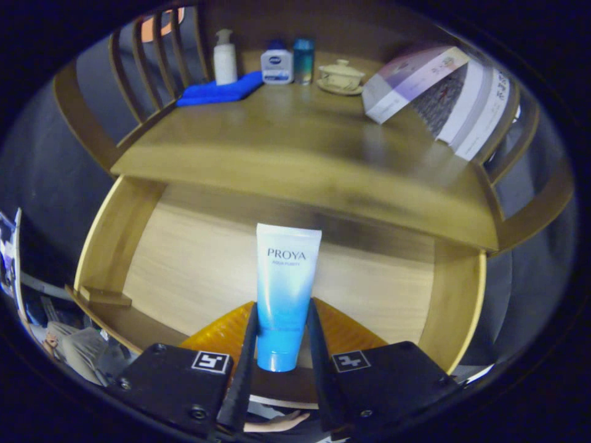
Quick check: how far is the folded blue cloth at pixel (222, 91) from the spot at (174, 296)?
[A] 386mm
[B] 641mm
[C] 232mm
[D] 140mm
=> [A]
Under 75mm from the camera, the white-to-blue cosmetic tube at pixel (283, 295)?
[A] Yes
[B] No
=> [B]
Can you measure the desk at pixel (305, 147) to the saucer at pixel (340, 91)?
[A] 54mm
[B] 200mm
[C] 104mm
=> [B]
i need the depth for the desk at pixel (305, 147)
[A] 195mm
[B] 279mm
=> [A]
